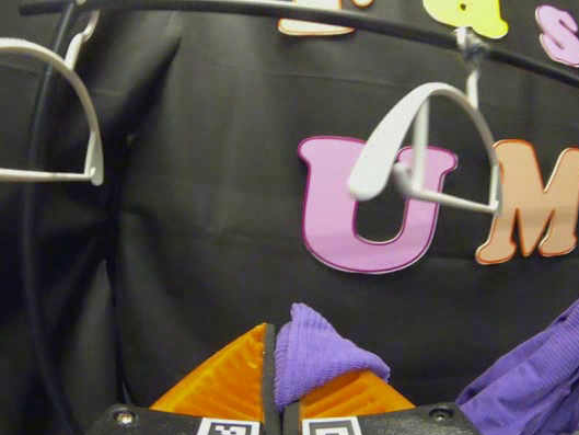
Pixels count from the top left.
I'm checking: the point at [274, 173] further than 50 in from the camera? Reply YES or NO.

NO

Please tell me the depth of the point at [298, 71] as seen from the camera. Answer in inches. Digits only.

24.0

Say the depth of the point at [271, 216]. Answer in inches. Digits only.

25.4

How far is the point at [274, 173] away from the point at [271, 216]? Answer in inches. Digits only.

3.5

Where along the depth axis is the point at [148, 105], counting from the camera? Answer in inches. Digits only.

23.1

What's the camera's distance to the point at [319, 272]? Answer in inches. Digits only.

26.0

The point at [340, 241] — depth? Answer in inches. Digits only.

26.0

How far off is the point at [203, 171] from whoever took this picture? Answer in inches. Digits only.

24.6

